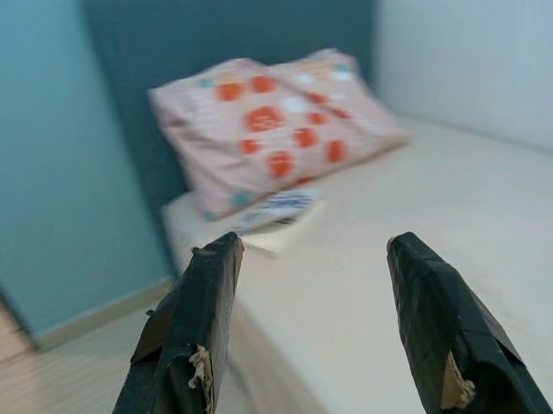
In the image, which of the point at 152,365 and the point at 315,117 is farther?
the point at 315,117

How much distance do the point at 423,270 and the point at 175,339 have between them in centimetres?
5.6

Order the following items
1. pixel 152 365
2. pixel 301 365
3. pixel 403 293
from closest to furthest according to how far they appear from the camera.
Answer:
1. pixel 152 365
2. pixel 403 293
3. pixel 301 365

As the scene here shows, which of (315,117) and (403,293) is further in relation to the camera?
(315,117)

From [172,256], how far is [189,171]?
33.2cm

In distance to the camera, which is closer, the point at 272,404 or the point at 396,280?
the point at 396,280

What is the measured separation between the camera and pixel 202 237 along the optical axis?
799 millimetres

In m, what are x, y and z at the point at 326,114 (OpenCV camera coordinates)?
(0.126, -0.234, 0.890)

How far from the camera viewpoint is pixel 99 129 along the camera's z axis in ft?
3.011

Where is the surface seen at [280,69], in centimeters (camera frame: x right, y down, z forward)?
(0.9, -35.1, 90.1)

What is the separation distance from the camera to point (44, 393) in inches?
38.29

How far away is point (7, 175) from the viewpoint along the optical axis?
858 mm

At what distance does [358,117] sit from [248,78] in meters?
0.294

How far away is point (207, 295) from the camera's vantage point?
0.240 feet

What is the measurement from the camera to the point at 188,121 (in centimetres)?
81.5

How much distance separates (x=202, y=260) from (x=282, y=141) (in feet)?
2.586

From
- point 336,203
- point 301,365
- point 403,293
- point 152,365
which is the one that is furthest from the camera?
point 336,203

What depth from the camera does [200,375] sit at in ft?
0.216

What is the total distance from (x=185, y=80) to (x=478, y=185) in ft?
2.359

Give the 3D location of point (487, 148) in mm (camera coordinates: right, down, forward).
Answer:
(554, -154, 923)

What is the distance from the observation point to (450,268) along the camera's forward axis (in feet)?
0.267

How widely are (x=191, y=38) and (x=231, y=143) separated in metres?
0.292

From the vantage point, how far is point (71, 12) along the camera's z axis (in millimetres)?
796
